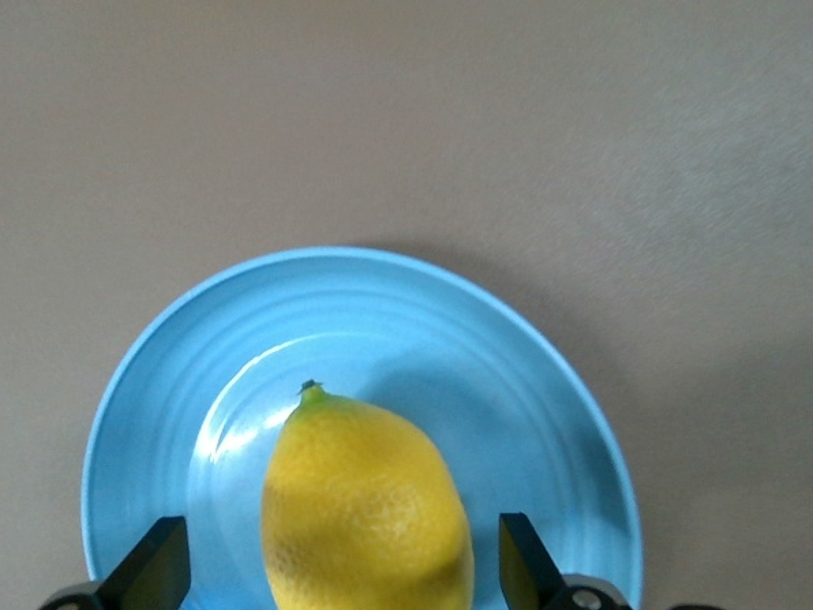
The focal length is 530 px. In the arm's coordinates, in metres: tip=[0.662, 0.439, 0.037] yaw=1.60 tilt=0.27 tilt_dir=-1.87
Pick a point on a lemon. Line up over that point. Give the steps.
Lemon: pixel (368, 552)
Going straight down, the gripper lands at: (345, 521)
Gap right in the image: about 0.015 m
Gap up in the image: about 0.006 m (measured parallel to the ground, though from here the point appears below the landing spot)
Image right, in the arm's axes = (cos(yaw), sin(yaw)) = (cos(1.60), sin(1.60)) = (-0.029, 1.000)
Image up, in the arm's axes = (-sin(yaw), cos(yaw)) = (-1.000, -0.029)
Move = gap right * image right + gap up * image up = 0.015 * (-0.029, 1.000) + 0.006 * (-1.000, -0.029) = (-0.006, 0.015) m
Target = tip + move = (0.662, 0.439) + (-0.006, 0.015) = (0.656, 0.454) m
Length of the move = sqrt((-0.006)^2 + 0.015^2) = 0.016 m
Lined up before the move (within 0.02 m)? 0.016 < 0.02, so yes
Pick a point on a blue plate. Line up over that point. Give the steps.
Blue plate: pixel (398, 335)
Going straight down, the gripper lands at: (345, 521)
Gap right in the image: about 0.014 m
Gap up in the image: about 0.058 m
Image right, in the arm's axes = (cos(yaw), sin(yaw)) = (cos(1.60), sin(1.60)) = (-0.029, 1.000)
Image up, in the arm's axes = (-sin(yaw), cos(yaw)) = (-1.000, -0.029)
Move = gap right * image right + gap up * image up = 0.014 * (-0.029, 1.000) + 0.058 * (-1.000, -0.029) = (-0.058, 0.012) m
Target = tip + move = (0.662, 0.439) + (-0.058, 0.012) = (0.604, 0.451) m
Length of the move = sqrt((-0.058)^2 + 0.012^2) = 0.059 m
Lined up before the move (within 0.02 m)? 0.059 >= 0.02, so no
